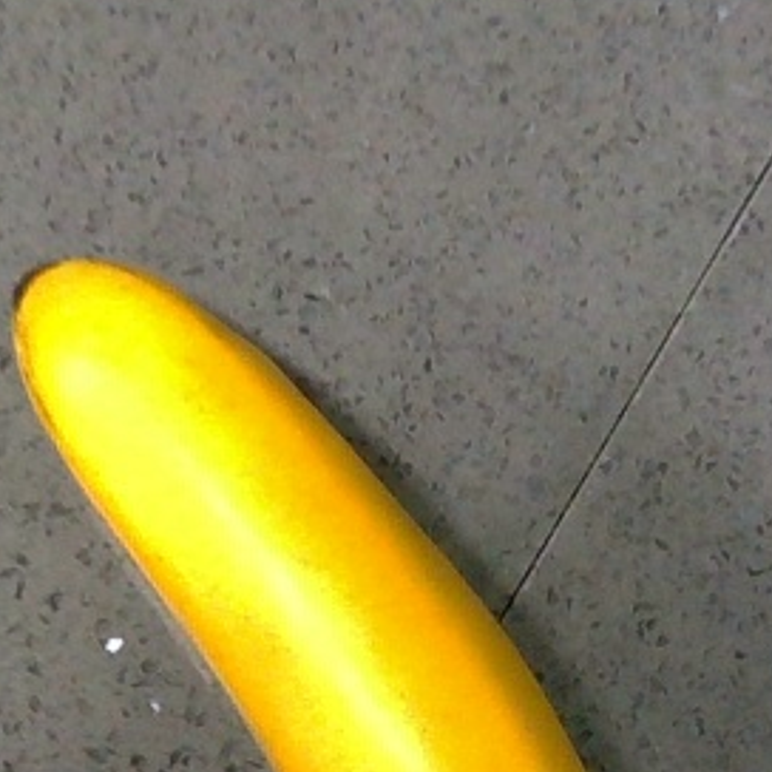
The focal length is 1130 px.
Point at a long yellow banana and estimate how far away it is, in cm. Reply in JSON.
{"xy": [424, 759], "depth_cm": 13.9}
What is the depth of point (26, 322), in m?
0.179
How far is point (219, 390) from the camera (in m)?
0.164
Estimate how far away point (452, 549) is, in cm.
18.9
